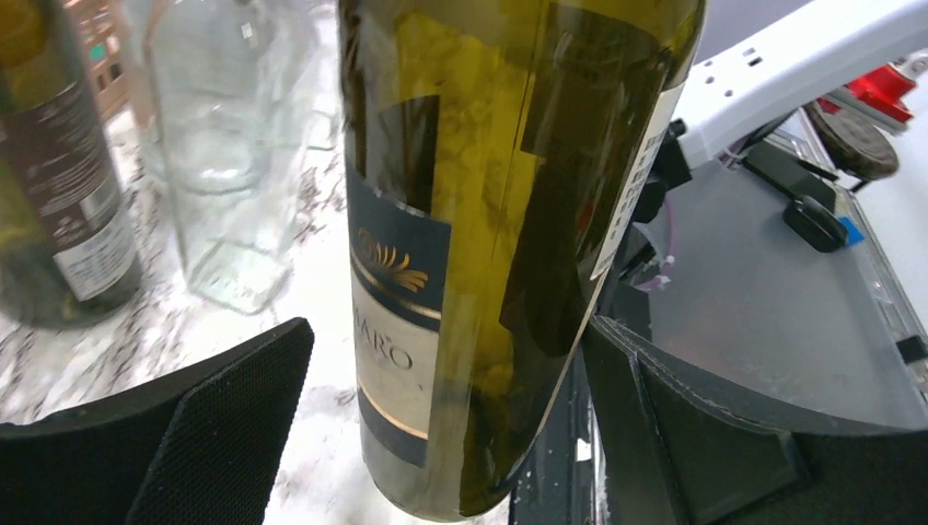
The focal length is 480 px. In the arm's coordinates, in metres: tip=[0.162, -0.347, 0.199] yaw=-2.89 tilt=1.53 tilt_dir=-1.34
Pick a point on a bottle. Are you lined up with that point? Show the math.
Bottle: at (510, 95)
Where the gripper would land if it went straight down: (351, 474)
Gap right in the picture ≈ -0.018 m, after correcting for the viewing angle (in raw pixels, the point is right of the landing spot)
Gap up in the picture ≈ -0.013 m, after correcting for the viewing angle (in raw pixels, the point is above the landing spot)
Picture right, in the arm's axes = (cos(yaw), sin(yaw)) = (cos(-2.89), sin(-2.89)) = (-0.969, -0.249)
Picture up, in the arm's axes = (-sin(yaw), cos(yaw)) = (0.249, -0.969)
Move = gap right × picture right + gap up × picture up = -0.018 × (-0.969, -0.249) + (-0.013) × (0.249, -0.969) = (0.014, 0.017) m
Goal = tip + move = (0.162, -0.347) + (0.014, 0.017) = (0.176, -0.330) m
Distance to move = √(0.014² + 0.017²) = 0.022 m
Lined up (within 0.02 m)? 0.022 ≥ 0.02, so no
